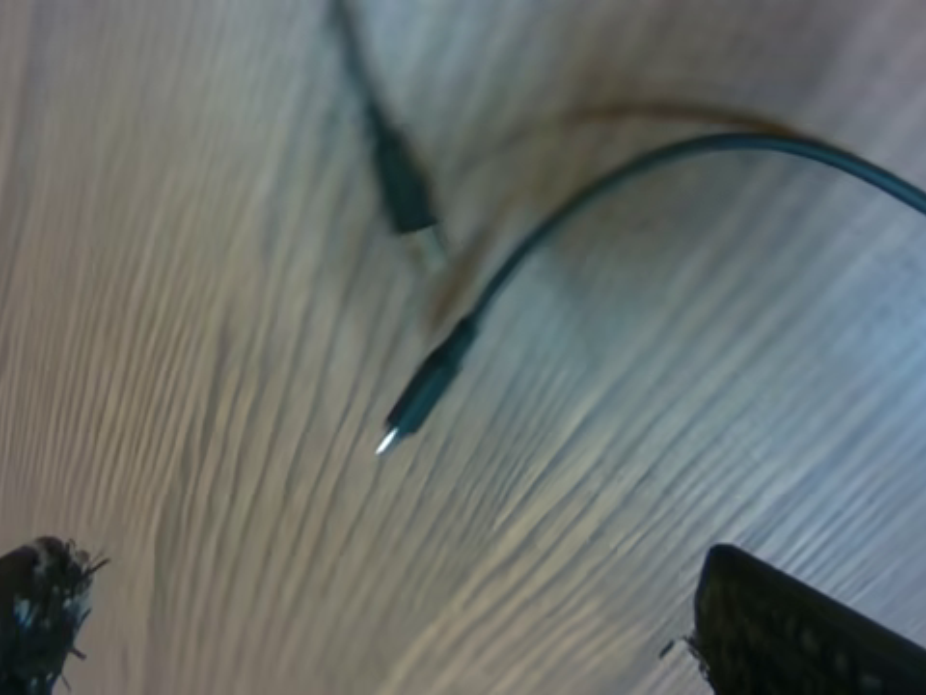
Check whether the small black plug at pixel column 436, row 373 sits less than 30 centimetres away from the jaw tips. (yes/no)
Yes.
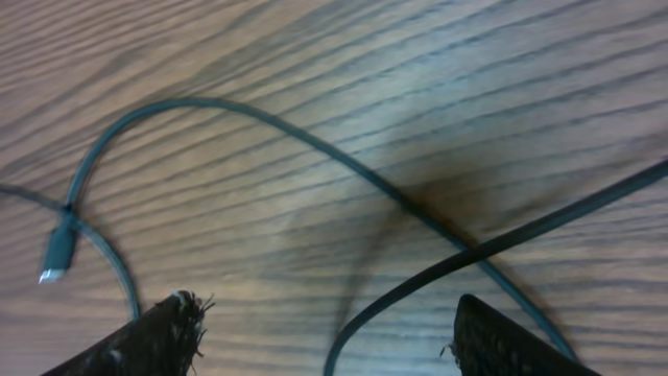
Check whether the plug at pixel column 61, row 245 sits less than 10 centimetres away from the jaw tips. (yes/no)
No.
